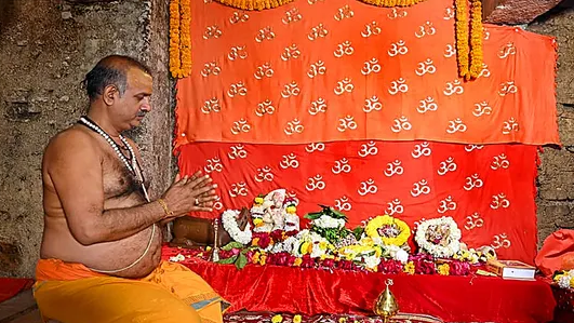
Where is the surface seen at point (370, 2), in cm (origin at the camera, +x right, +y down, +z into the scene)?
(78, -150, 505)

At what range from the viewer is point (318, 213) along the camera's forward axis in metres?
4.84

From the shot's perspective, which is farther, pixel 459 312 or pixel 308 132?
pixel 308 132

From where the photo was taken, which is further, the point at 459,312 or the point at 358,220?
the point at 358,220

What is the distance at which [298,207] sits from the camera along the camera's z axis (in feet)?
17.0

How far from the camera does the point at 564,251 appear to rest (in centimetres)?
444

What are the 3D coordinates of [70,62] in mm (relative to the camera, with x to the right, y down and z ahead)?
(-1991, -916, 4994)

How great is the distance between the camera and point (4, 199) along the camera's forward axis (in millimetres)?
5031

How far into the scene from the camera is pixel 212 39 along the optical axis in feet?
17.5

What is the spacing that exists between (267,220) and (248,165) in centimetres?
69

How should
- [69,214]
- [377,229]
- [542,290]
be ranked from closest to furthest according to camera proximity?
[69,214], [542,290], [377,229]

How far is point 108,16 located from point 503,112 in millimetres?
3732

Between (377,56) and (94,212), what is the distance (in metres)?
3.15

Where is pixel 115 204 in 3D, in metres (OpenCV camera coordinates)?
(-0.98, 0.25, 3.07)

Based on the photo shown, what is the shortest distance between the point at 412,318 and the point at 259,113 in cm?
238

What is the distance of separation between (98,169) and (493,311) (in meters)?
2.94

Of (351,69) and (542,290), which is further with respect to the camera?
(351,69)

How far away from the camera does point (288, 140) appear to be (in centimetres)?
516

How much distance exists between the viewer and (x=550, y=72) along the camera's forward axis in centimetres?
493

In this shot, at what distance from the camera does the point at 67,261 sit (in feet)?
9.80

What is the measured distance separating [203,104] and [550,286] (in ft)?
11.3

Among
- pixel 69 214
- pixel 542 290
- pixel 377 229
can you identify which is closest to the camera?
pixel 69 214

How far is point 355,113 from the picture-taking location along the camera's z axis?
16.6 ft
